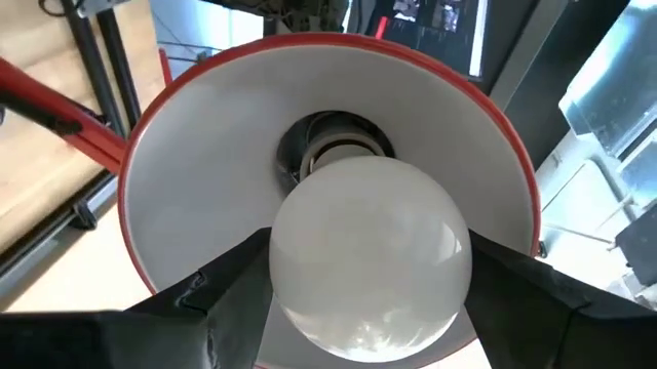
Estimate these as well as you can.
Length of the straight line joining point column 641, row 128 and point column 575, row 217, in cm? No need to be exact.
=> 113 cm.
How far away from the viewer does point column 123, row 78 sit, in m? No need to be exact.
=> 0.63 m.
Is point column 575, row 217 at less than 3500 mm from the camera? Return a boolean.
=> True
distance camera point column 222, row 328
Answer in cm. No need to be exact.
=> 6 cm.
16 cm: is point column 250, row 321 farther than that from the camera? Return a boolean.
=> False
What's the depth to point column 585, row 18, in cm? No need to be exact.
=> 251 cm.
